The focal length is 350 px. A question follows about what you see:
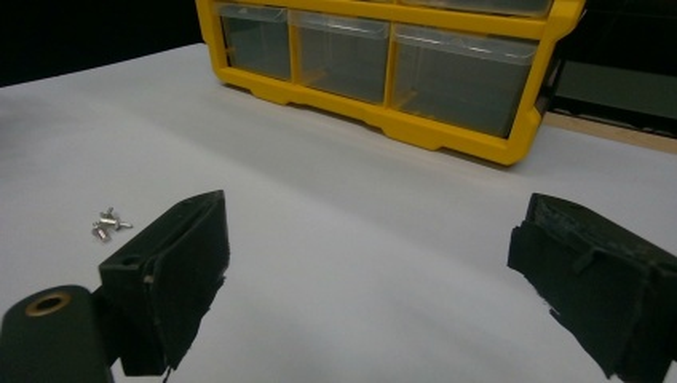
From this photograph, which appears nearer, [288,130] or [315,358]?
[315,358]

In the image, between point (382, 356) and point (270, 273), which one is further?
point (270, 273)

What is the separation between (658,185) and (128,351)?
0.385m

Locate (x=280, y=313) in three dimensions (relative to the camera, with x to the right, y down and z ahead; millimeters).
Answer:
(-31, 67, 190)

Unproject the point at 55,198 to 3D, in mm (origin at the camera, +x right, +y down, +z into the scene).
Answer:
(-220, 6, 268)

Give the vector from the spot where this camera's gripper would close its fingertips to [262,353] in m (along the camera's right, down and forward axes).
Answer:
(-0.046, 0.074, 0.059)

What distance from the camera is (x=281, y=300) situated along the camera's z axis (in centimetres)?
19.7

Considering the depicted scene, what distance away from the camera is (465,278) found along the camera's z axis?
21.1 cm

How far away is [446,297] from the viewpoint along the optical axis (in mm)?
199

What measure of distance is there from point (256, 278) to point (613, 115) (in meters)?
0.424

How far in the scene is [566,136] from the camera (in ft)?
1.189

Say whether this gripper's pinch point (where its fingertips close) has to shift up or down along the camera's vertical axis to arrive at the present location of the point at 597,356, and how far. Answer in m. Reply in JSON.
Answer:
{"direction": "down", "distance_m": 0.026}

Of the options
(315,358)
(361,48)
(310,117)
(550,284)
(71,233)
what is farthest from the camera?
(310,117)

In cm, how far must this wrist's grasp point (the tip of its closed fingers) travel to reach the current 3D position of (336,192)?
16.8

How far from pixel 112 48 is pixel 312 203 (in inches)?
23.96

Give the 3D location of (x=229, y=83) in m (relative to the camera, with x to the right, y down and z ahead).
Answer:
(-0.151, -0.150, 0.483)

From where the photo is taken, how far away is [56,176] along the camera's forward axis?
0.294 metres

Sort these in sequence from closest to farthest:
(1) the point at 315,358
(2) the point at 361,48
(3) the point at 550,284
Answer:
1. (3) the point at 550,284
2. (1) the point at 315,358
3. (2) the point at 361,48

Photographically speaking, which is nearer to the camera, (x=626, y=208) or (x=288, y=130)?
(x=626, y=208)

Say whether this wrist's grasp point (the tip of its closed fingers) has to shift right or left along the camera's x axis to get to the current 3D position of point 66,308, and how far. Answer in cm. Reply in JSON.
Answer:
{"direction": "left", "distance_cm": 5.4}

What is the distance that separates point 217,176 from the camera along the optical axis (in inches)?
11.67

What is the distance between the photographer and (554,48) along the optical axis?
9.93 inches

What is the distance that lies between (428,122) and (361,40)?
101 mm

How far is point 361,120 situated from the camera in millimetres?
389

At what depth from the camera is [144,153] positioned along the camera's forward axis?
32.6 cm

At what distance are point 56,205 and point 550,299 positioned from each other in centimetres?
32.1

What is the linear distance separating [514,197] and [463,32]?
0.137 metres
